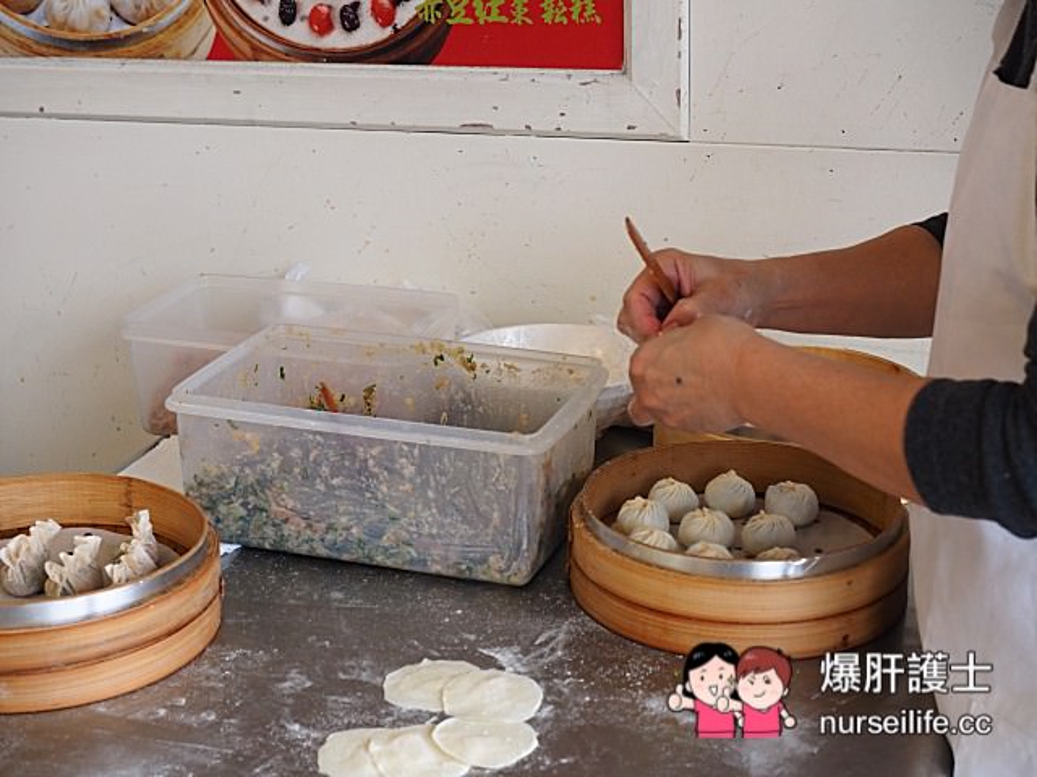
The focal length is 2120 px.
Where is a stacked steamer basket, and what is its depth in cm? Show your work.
Location: (746, 586)
Opposite edges: (571, 551), (908, 547)
Size in pixels = sqrt((908 - 571)^2 + (551 - 547)^2) = 337 px
Actual size: about 26.0 cm
Distance = focal length * actual size / size in pixels = 2120 * 26.0 / 337 = 163.6 cm
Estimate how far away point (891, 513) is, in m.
1.712
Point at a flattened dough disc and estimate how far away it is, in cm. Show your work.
Location: (491, 696)
Opposite edges: (443, 695), (543, 696)
Size in pixels = sqrt((543 - 443)^2 + (696 - 695)^2) = 100 px
Actual size: about 7.5 cm
Distance = focal length * actual size / size in pixels = 2120 * 7.5 / 100 = 159.0 cm
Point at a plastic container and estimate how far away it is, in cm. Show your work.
Location: (391, 449)
Opposite edges: (180, 436), (592, 462)
Size in pixels = sqrt((592 - 180)^2 + (462 - 436)^2) = 413 px
Actual size: about 34.4 cm
Distance = focal length * actual size / size in pixels = 2120 * 34.4 / 413 = 176.6 cm
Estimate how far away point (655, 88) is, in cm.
203.4
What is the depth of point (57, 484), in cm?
174.6
